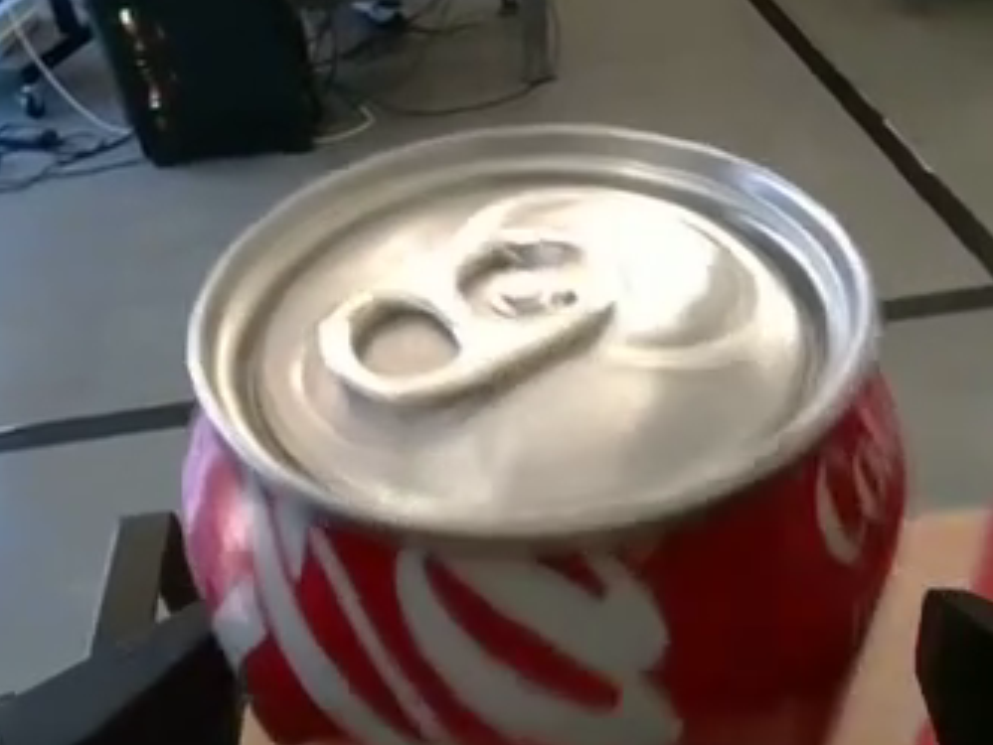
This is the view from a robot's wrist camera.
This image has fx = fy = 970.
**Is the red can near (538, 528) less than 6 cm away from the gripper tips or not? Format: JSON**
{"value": true}

